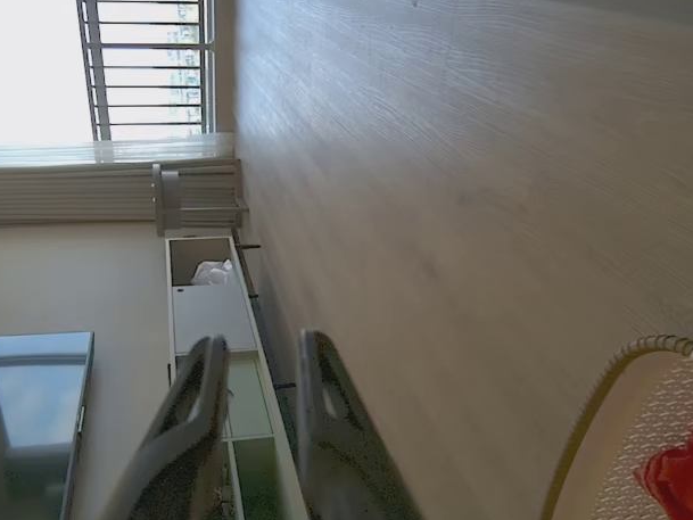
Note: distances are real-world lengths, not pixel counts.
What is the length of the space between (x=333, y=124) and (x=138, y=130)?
101.51 inches

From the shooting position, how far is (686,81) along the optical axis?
0.561 meters

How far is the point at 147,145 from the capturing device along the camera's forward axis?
11.796 feet

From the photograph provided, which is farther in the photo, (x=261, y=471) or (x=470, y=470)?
(x=261, y=471)

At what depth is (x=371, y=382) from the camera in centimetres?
143.9

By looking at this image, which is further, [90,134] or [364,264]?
[90,134]

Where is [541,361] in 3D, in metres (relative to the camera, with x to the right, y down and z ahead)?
(0.253, 0.134, 0.793)

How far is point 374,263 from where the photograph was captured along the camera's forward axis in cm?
136.8

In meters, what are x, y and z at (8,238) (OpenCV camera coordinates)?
(-2.229, -0.141, 3.447)

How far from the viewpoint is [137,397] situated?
7.458 ft

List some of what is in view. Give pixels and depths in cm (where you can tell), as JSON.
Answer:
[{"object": "basket", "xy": [624, 488], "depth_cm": 49.0}, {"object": "bright window", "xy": [8, 22]}]

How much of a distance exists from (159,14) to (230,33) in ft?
1.632

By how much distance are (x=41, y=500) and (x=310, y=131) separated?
151.6 centimetres

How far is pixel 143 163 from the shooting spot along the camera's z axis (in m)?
3.459

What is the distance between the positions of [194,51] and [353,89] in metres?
2.527

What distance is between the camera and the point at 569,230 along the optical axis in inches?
28.50

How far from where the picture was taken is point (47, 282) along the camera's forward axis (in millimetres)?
2998

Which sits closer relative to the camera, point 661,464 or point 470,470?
point 661,464
